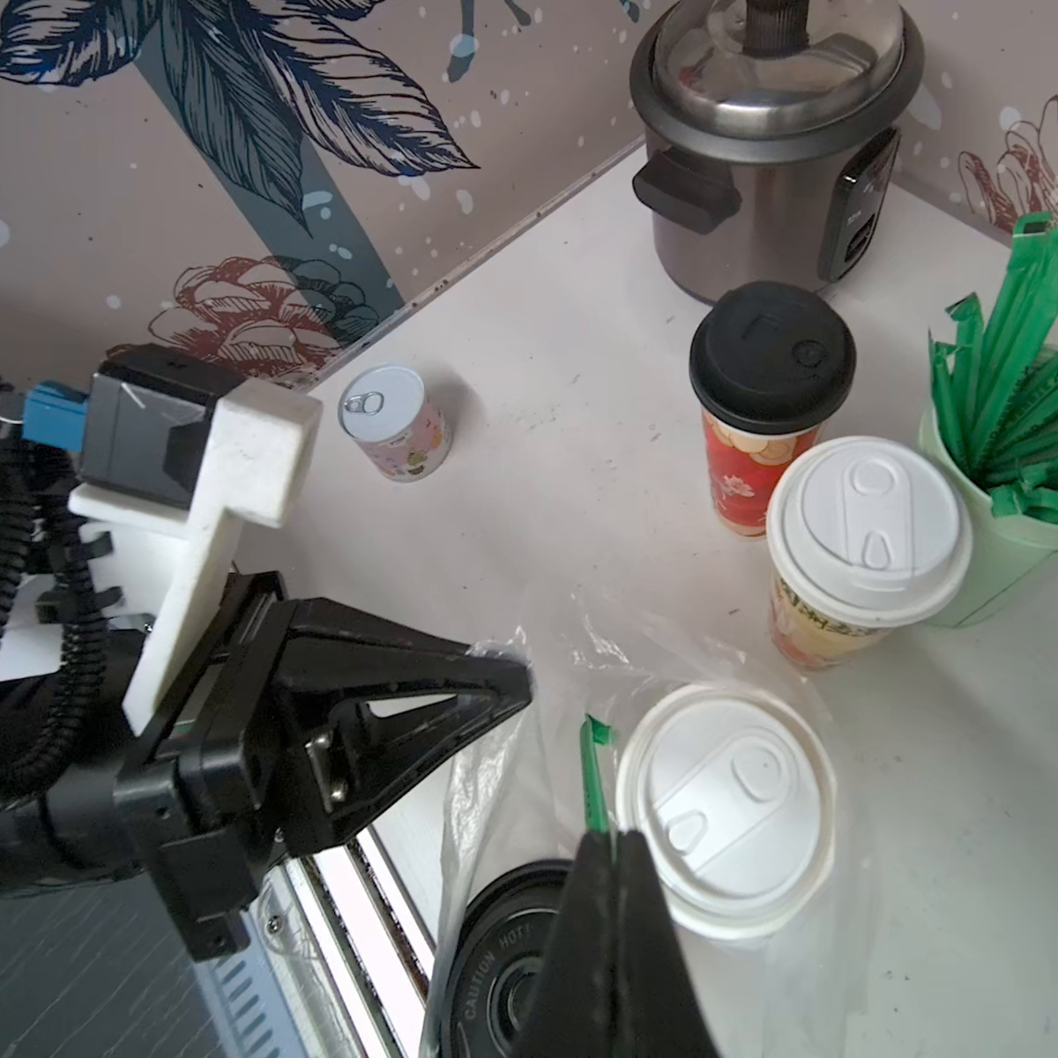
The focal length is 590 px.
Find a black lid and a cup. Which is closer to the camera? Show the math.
Black lid: at (772, 358), depth: about 31.0 cm
Cup: at (867, 509), depth: about 27.0 cm
Depths: 27.0 < 31.0
Answer: cup
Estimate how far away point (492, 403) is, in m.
0.553
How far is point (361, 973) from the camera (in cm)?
38.3
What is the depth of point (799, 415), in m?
0.308
